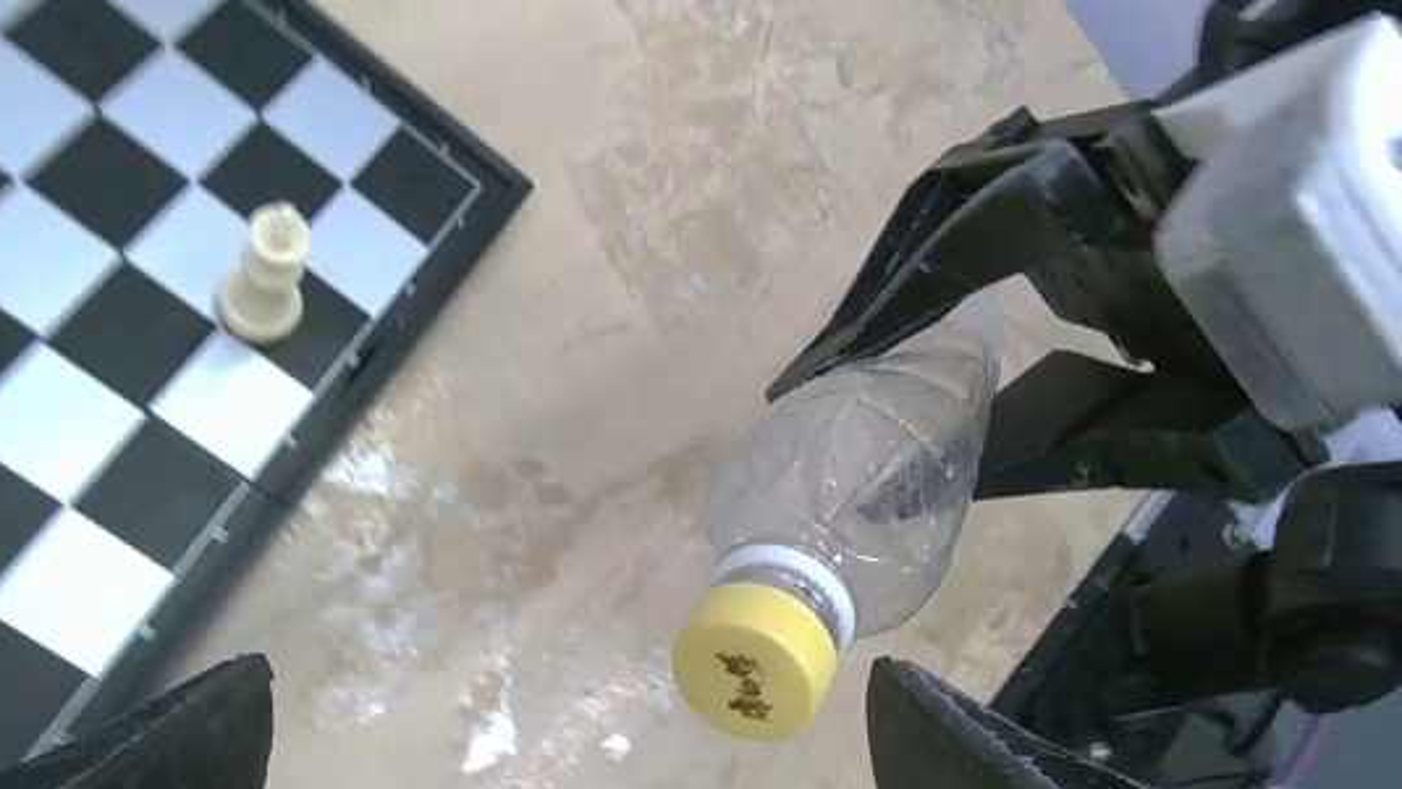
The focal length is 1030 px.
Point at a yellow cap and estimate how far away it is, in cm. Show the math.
Position in the image: (753, 661)
Endpoints: (687, 621), (820, 699)
Size in the image = √((820 - 687)² + (699 - 621)²) = 154 px
Physical size ≈ 2.8 cm
Depth = focal length × physical size / size in the image = 1030 × 2.8 / 154 = 18.7 cm
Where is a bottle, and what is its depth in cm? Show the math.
Position in the image: (842, 501)
Endpoints: (750, 431), (943, 575)
Size in the image = √((943 - 750)² + (575 - 431)²) = 241 px
Physical size ≈ 5.3 cm
Depth = focal length × physical size / size in the image = 1030 × 5.3 / 241 = 22.7 cm
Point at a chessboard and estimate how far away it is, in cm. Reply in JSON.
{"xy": [43, 90], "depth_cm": 31.5}
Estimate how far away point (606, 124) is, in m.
0.436
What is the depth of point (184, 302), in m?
0.319
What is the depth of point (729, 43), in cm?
48.2
